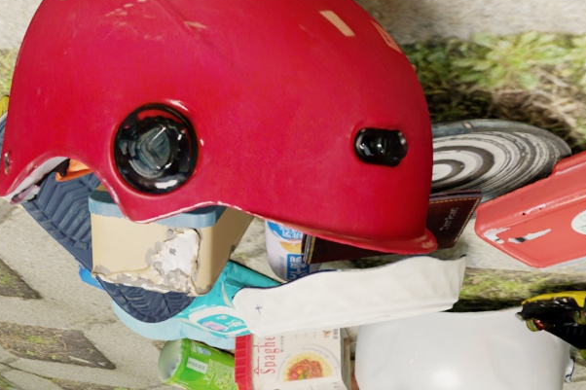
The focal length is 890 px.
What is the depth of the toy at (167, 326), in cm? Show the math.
Edge pixels: (116, 315), (234, 344)
True size ~ 14.9 cm
Size in pixels = sqrt((234 - 116)**2 + (344 - 315)**2) = 122 px
Depth = focal length * true size / size in pixels = 890 * 14.9 / 122 = 108.7 cm
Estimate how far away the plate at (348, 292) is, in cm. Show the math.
Edge pixels: (234, 311), (464, 274)
True size ~ 20.4 cm
Size in pixels = sqrt((464 - 234)**2 + (311 - 274)**2) = 233 px
Depth = focal length * true size / size in pixels = 890 * 20.4 / 233 = 77.9 cm
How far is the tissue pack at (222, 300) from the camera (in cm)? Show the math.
Edge pixels: (251, 268), (209, 333)
True size ~ 8.5 cm
Size in pixels = sqrt((251 - 209)**2 + (333 - 268)**2) = 77 px
Depth = focal length * true size / size in pixels = 890 * 8.5 / 77 = 98.2 cm
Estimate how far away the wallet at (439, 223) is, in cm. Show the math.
Edge pixels: (304, 238), (471, 217)
True size ~ 12.4 cm
Size in pixels = sqrt((471 - 304)**2 + (238 - 217)**2) = 168 px
Depth = focal length * true size / size in pixels = 890 * 12.4 / 168 = 65.7 cm
